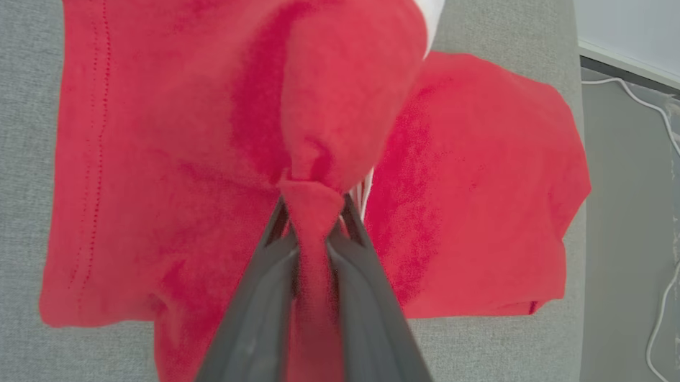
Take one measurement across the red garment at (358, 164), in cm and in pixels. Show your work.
Physical size ~ 30.4 cm
Edges: (55, 159), (585, 169)
Apparent size = sqrt((585 - 55)**2 + (169 - 159)**2) = 530 px
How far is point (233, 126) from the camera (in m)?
0.157
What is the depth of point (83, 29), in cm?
17.7
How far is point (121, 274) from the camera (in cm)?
16.5
